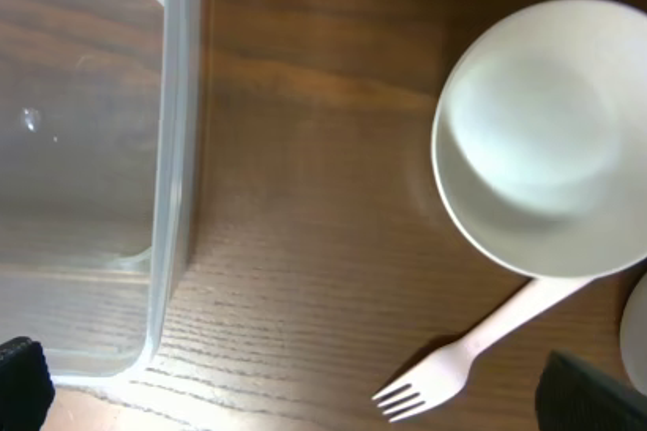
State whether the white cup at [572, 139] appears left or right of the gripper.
Right
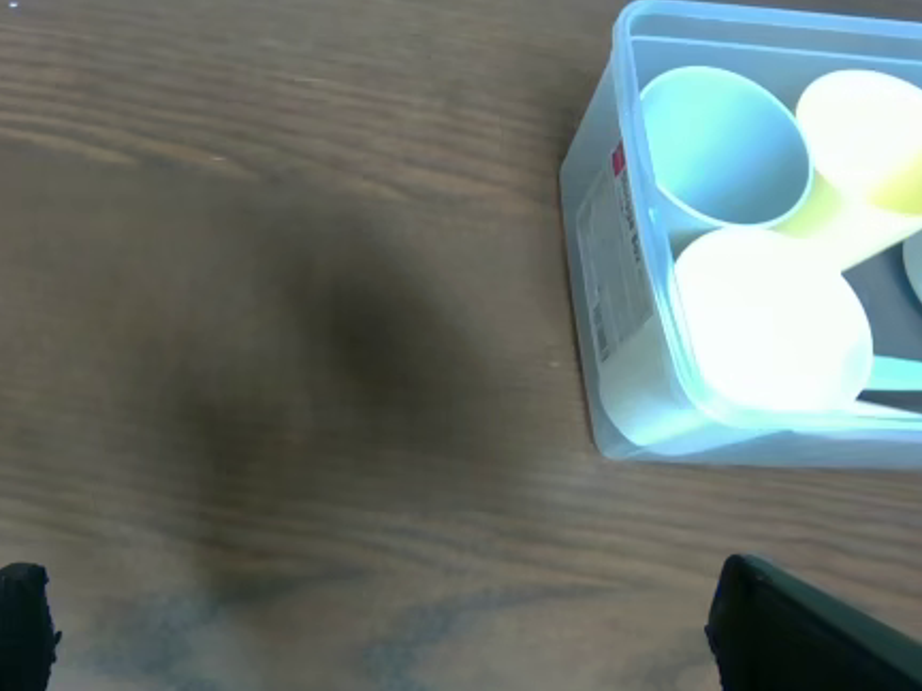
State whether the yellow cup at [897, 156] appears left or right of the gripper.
Right
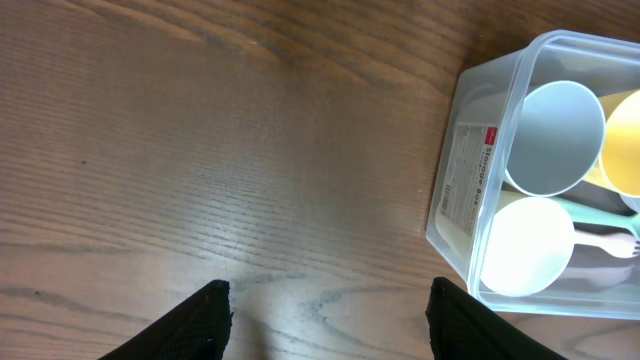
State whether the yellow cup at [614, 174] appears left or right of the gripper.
Right
